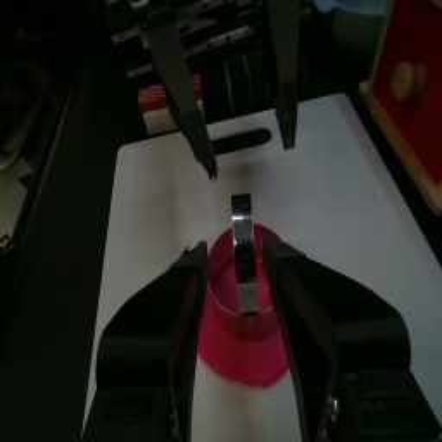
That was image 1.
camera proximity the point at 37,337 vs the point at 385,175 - The point at 37,337
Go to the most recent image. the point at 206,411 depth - 18 cm
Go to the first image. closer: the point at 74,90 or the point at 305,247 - The point at 305,247
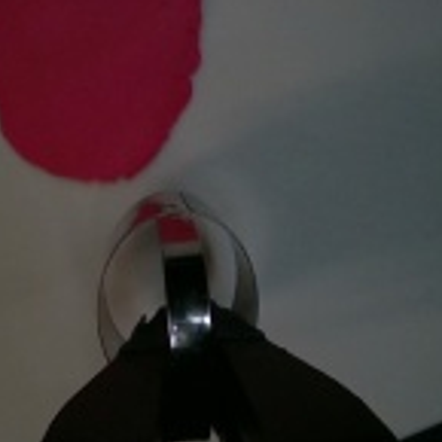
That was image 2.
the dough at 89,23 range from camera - 18 cm
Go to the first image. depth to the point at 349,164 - 26 cm
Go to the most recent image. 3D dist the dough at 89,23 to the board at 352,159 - 12 cm
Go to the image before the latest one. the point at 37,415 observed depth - 19 cm
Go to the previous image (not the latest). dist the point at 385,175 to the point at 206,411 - 22 cm
